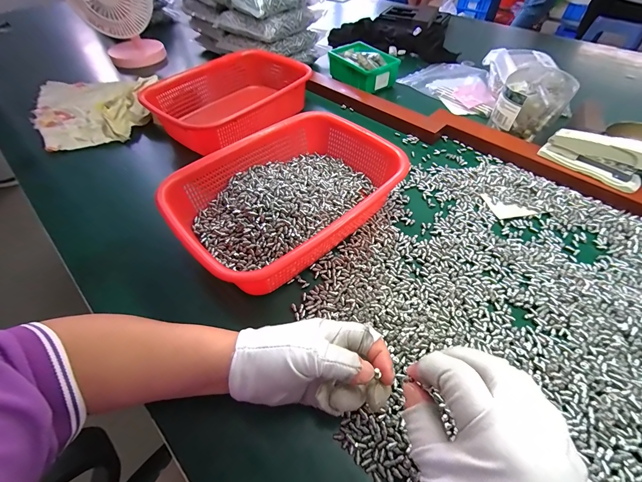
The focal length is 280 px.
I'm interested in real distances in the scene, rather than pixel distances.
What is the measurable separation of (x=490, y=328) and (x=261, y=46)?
2.311 ft

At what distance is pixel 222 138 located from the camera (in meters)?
0.470

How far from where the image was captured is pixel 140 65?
0.788 m

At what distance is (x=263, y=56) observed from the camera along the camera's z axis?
633 millimetres

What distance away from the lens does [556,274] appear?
1.089 feet

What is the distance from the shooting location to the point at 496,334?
0.295m

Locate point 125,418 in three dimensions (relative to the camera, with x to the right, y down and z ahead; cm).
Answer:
(-33.1, 30.0, 47.9)

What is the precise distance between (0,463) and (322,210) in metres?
0.333

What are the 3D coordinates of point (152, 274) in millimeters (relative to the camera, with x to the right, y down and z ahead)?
(-215, 42, 361)

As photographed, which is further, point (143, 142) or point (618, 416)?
point (143, 142)

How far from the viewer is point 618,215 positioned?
37.7 cm

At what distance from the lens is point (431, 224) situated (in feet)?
1.277

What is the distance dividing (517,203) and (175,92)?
2.042 feet

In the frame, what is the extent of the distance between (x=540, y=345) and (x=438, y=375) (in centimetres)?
19.5

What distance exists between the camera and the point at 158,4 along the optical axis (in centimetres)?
93.1

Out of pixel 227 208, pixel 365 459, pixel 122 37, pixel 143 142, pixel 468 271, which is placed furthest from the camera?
pixel 122 37

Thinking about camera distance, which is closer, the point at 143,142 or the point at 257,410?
the point at 257,410

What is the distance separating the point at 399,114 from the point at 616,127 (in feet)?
1.079

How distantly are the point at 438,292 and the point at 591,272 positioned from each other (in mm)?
186

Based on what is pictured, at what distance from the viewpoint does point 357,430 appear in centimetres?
24.5

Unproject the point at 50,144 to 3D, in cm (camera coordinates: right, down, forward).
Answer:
(-48.0, -17.2, 50.3)

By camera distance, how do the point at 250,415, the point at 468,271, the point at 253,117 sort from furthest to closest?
1. the point at 253,117
2. the point at 468,271
3. the point at 250,415
